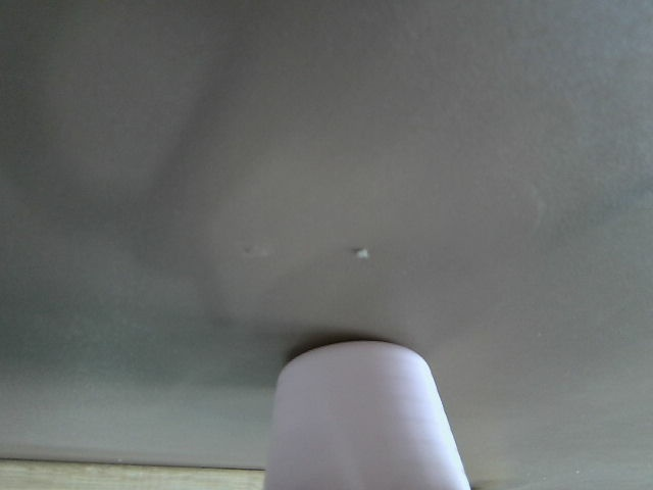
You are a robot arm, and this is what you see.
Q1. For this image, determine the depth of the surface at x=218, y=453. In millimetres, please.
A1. 282 millimetres

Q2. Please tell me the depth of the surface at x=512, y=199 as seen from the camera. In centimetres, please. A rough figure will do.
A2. 11 centimetres

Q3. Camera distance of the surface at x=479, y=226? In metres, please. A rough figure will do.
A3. 0.12 metres

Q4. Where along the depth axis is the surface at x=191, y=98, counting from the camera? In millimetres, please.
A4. 82 millimetres

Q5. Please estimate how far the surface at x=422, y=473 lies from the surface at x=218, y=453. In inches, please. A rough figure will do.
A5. 7 inches

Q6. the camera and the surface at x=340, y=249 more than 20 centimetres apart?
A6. nope

